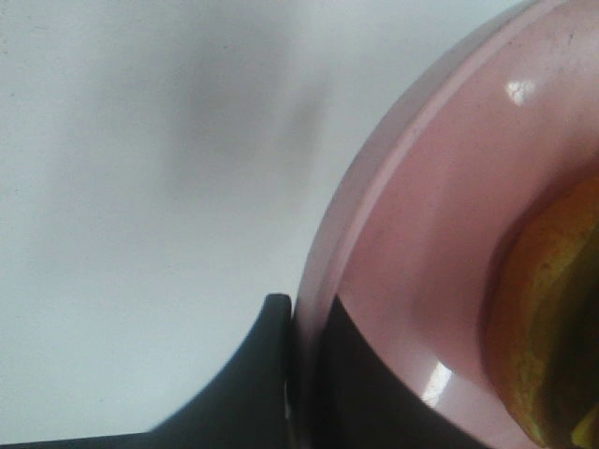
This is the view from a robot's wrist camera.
At what distance from the camera does the point at column 180, row 112 appear? Don't use digits.
Eight inches
Please compare the point at column 31, row 255 and the glossy round pink plate at column 421, row 206 and say which is nearer to the camera. (Use "NOT_FOUND" if it's out of view.)
The glossy round pink plate at column 421, row 206
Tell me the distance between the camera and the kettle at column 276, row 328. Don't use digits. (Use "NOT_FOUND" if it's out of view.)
NOT_FOUND
